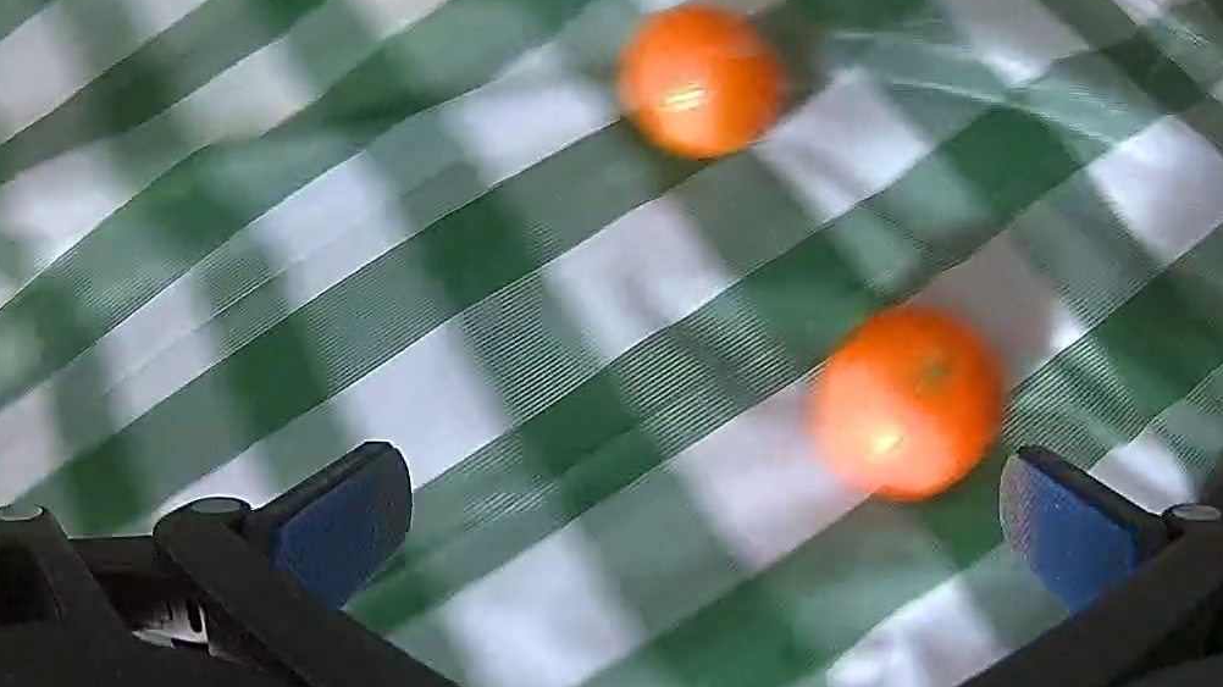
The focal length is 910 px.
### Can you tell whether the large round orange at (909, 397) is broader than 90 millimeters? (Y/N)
N

